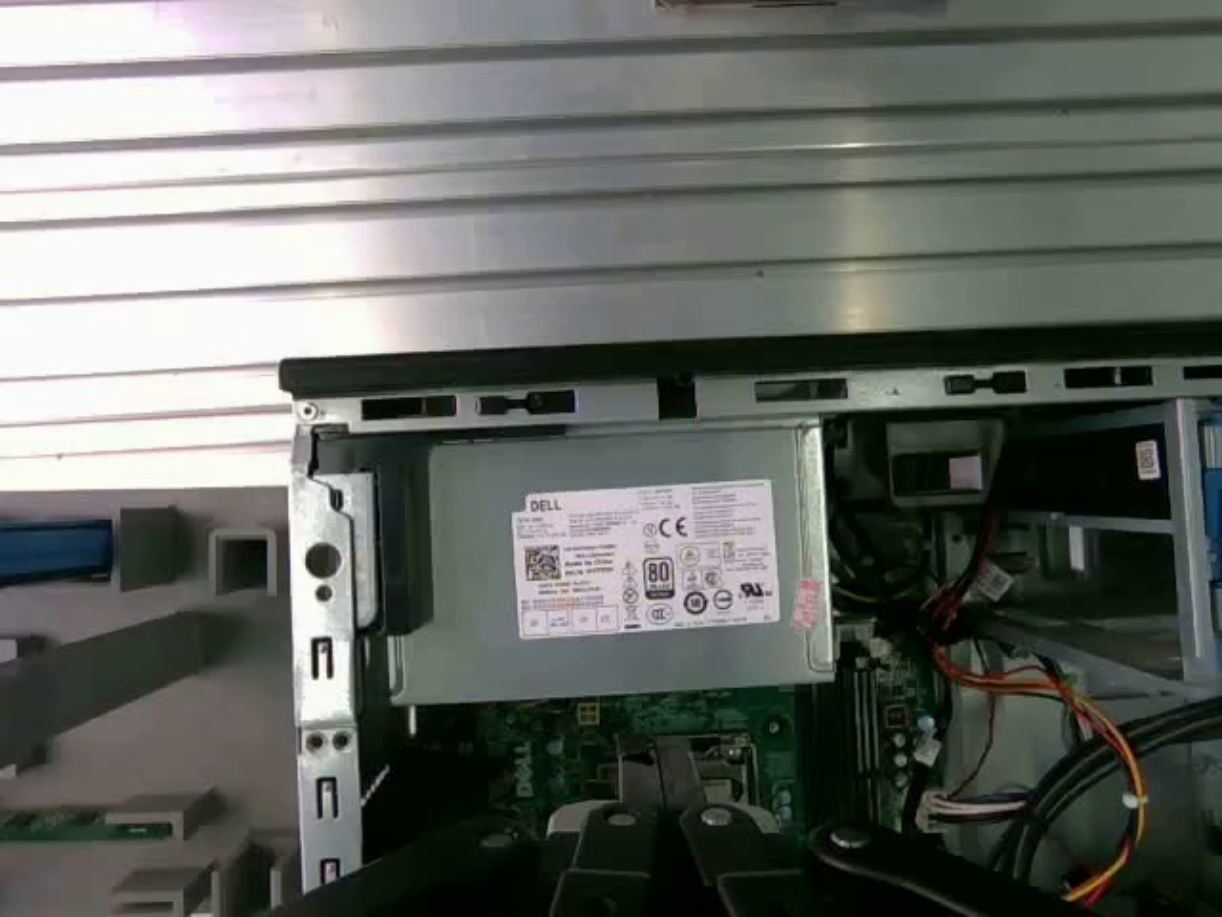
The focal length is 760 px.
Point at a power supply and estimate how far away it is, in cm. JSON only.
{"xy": [611, 562], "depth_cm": 22.3}
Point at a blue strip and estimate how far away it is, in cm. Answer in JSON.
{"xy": [56, 551], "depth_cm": 30.1}
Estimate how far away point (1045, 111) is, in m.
0.393
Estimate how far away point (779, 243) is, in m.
0.389
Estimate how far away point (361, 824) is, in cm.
20.4
